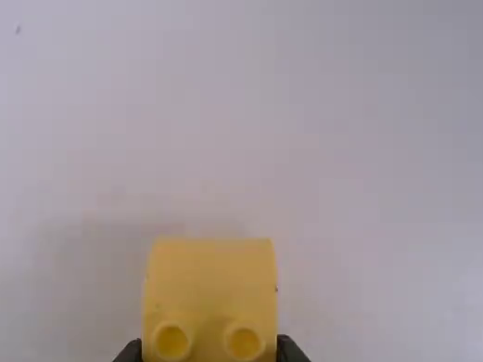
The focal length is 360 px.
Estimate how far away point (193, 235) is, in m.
0.13
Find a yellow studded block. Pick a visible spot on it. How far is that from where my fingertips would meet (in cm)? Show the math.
Where the fingertips would meet: pixel (210, 357), depth ≈ 9.5 cm
Yellow studded block: pixel (209, 308), depth ≈ 8.4 cm
Forward = object depth − fingertip depth = 8.4 − 9.5 = -1.1 cm
Right of the fingertips ≈ 0.0 cm
Down from the fingertips ≈ -1.5 cm
Distance = √(forward² + right² + down²) = √((-1.1)² + 0.0² + (-1.5)²) = 1.9 cm
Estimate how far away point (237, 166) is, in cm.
13.4
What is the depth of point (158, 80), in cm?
13.5
